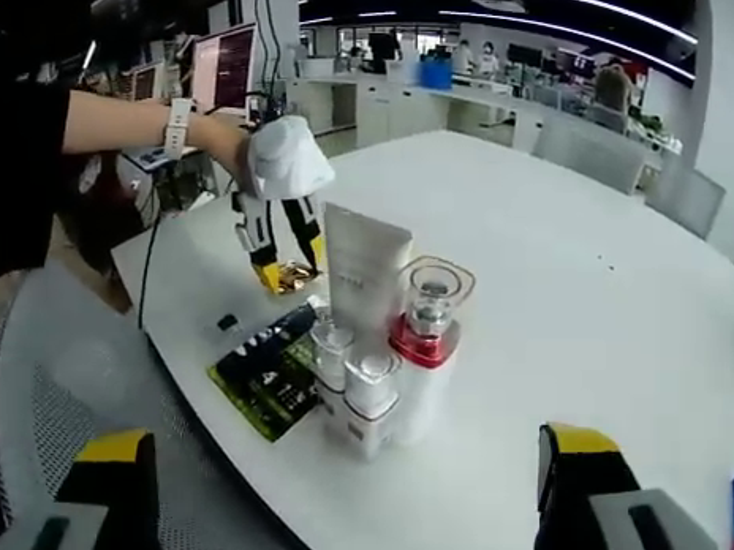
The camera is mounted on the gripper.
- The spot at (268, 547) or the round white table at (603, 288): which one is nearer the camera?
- The spot at (268, 547) is nearer the lens.
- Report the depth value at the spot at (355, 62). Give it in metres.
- About 3.767 m.
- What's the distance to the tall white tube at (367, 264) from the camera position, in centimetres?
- Around 19.0 cm.
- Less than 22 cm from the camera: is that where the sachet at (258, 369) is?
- Nope.
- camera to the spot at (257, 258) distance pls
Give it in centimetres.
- Around 34.5 cm.
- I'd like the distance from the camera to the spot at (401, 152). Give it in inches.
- Approximately 34.9 in.
